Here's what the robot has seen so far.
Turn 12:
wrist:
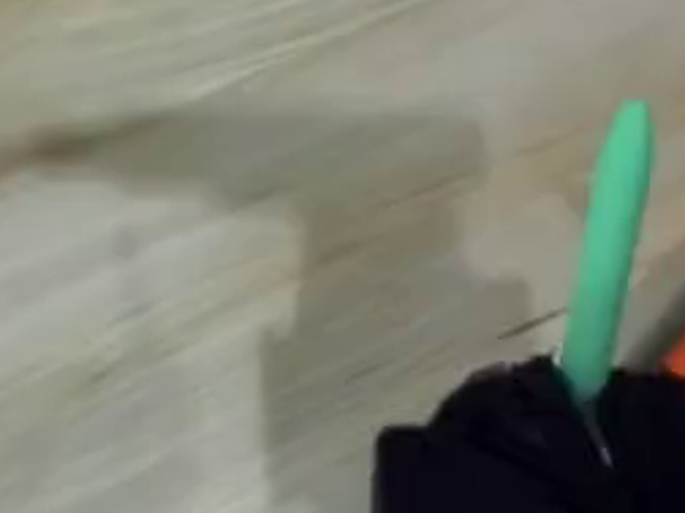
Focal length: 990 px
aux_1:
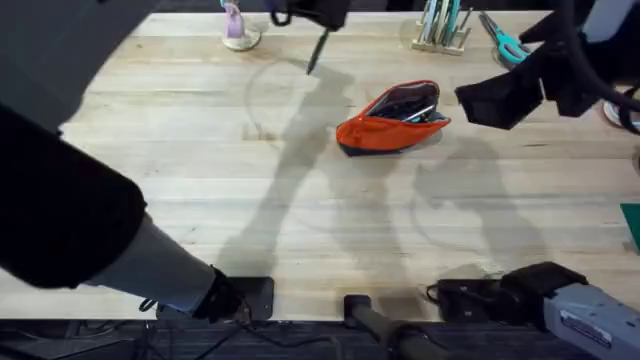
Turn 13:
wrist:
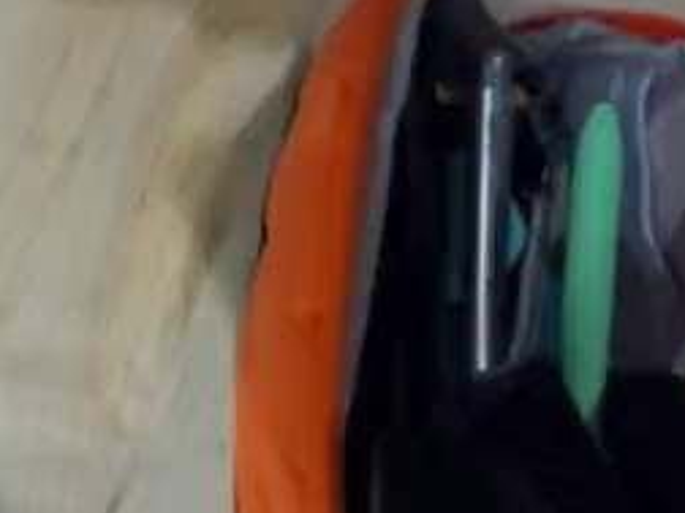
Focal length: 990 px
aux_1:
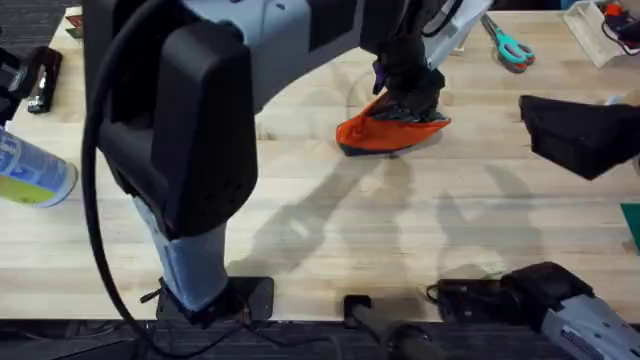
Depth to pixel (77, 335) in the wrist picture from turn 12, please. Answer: ~0.383m
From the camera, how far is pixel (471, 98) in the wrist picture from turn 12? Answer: ~0.405m
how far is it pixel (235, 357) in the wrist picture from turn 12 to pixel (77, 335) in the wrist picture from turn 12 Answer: ~0.061m
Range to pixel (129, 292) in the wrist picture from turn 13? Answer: ~0.282m
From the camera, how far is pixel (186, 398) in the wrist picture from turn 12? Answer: ~0.386m
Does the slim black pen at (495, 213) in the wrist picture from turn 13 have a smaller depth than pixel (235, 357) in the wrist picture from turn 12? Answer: yes
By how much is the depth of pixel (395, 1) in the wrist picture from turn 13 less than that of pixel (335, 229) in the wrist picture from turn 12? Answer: 0.183m
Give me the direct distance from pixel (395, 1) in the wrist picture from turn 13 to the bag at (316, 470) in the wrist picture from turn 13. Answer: ~0.100m
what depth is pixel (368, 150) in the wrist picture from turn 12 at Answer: ~0.399m
